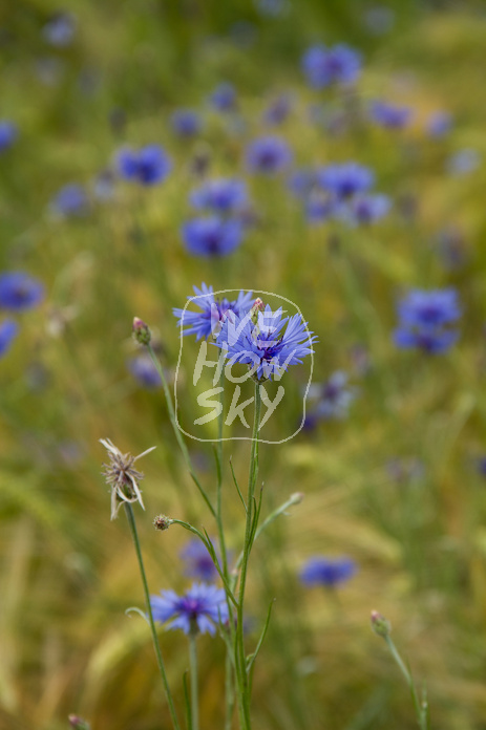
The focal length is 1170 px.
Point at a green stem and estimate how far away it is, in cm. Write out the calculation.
Location: (176, 427)
Edges: (149, 343), (214, 515)
Span in the image = sqrt((214 - 149)^2 + (515 - 343)^2) = 184 px
Real span: about 8.0 cm
Depth = focal length * real span / span in the image = 1170 * 8.0 / 184 = 50.9 cm
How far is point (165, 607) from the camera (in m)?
0.57
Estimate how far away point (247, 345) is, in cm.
48.5
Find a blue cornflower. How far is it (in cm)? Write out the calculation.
Location: (266, 341)
Edges: (217, 337), (311, 344)
Span in the image = sqrt((311 - 217)^2 + (344 - 337)^2) = 94 px
Real span: about 3.9 cm
Depth = focal length * real span / span in the image = 1170 * 3.9 / 94 = 48.5 cm
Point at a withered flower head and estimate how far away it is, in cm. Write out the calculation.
Location: (122, 476)
Edges: (108, 438), (117, 516)
Span in the image = sqrt((117 - 108)^2 + (516 - 438)^2) = 79 px
Real span: about 3.4 cm
Depth = focal length * real span / span in the image = 1170 * 3.4 / 79 = 50.4 cm
